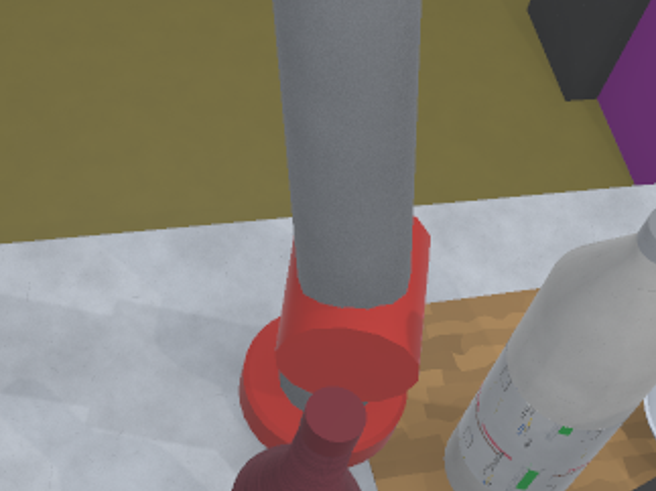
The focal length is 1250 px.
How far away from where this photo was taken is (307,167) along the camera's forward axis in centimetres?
67.8

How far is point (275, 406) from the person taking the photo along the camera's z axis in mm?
896

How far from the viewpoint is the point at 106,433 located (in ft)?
2.95

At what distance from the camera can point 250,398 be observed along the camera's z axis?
0.90 meters

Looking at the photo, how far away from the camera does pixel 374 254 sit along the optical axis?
733 mm
